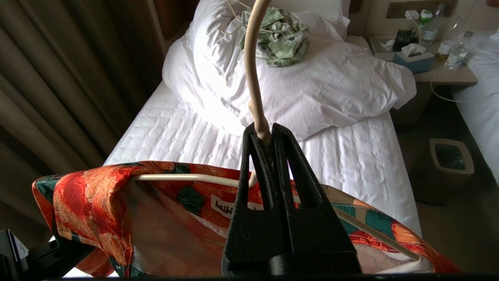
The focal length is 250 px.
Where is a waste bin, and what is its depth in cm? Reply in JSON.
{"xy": [441, 173], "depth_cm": 117.3}
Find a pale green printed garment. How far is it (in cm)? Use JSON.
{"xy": [283, 42], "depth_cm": 88.0}
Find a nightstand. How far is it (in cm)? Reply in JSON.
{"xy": [456, 77], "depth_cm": 129.5}
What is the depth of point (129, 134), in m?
1.14
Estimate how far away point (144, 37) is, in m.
1.92
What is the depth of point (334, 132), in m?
1.01
